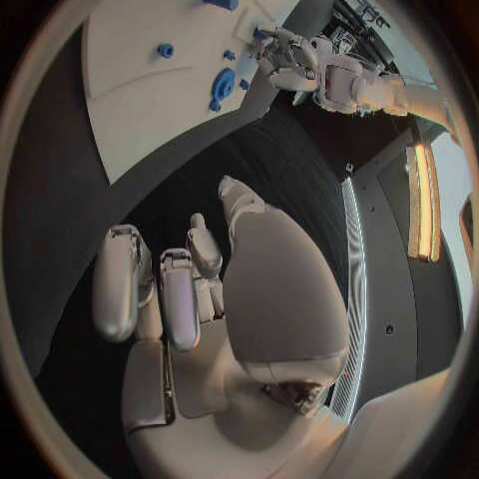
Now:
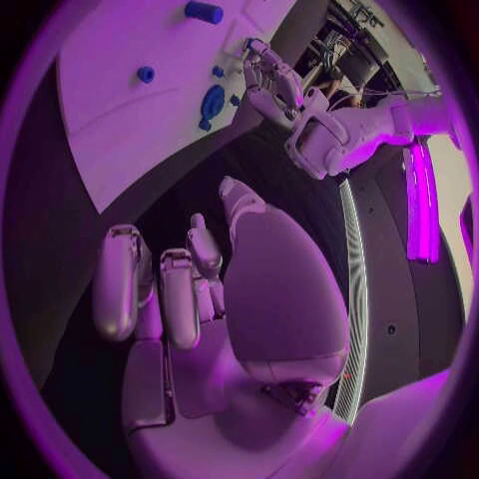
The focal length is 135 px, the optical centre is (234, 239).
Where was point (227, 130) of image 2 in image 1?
[235, 114]
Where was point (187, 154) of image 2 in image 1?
[195, 135]
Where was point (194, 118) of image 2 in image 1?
[204, 98]
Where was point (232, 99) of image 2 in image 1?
[241, 83]
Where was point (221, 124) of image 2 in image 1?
[230, 107]
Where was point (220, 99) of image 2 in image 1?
[230, 82]
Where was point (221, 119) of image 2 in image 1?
[230, 102]
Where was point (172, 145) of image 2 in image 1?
[182, 122]
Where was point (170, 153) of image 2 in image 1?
[180, 130]
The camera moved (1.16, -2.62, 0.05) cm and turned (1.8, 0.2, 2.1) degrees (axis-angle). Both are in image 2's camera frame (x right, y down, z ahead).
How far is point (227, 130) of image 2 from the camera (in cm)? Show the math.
Same point in image 1: (235, 114)
Lens distortion: too large to triangulate
Estimated depth ≈ 40.4 cm
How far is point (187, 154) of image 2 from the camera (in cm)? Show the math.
Same point in image 1: (195, 135)
Lens distortion: too large to triangulate
Estimated depth ≈ 30.4 cm
